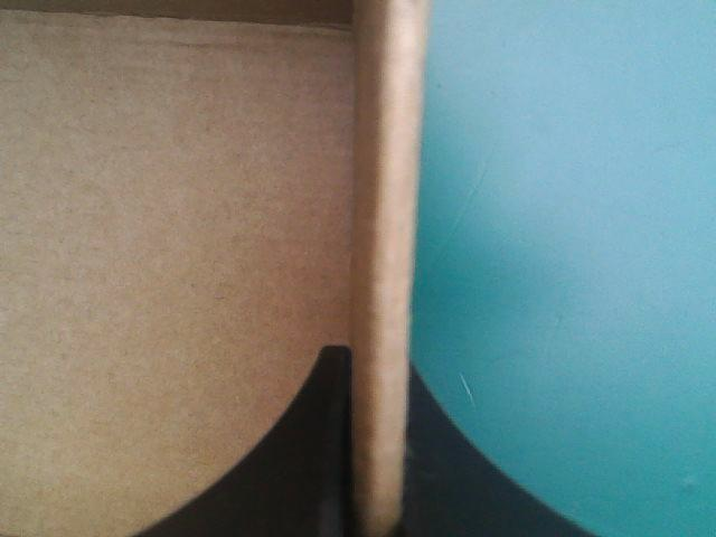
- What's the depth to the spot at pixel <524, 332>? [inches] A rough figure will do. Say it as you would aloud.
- Seven inches.
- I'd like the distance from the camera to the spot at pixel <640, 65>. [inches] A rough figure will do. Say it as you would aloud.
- Six inches.
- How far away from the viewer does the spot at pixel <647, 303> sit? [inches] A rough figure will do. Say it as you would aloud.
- Seven inches.
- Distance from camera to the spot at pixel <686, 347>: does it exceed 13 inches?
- No.
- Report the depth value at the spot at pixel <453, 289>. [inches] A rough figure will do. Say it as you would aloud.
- Seven inches.
